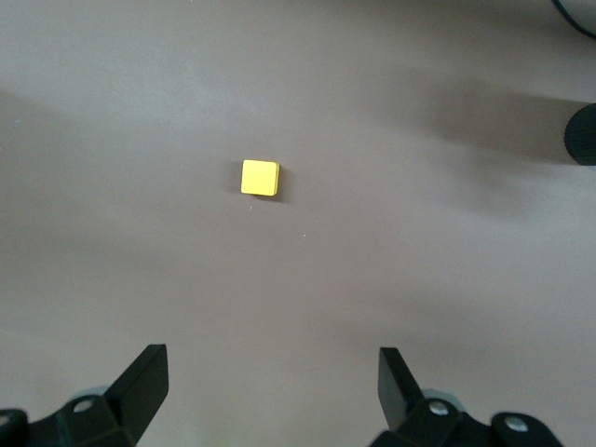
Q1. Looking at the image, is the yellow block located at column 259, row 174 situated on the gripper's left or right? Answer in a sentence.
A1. To bring the tool in line with the yellow block located at column 259, row 174, nudge it left.

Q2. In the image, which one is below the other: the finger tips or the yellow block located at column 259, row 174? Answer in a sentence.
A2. In the image, the finger tips are below the yellow block located at column 259, row 174.

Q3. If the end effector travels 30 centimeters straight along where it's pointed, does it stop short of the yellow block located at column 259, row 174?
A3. yes

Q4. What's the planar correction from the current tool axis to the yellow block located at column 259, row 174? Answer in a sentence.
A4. The sideways and vertical offset from the gripper's axis to the yellow block located at column 259, row 174 is 4.6 centimeters to the left and 9.1 centimeters up.

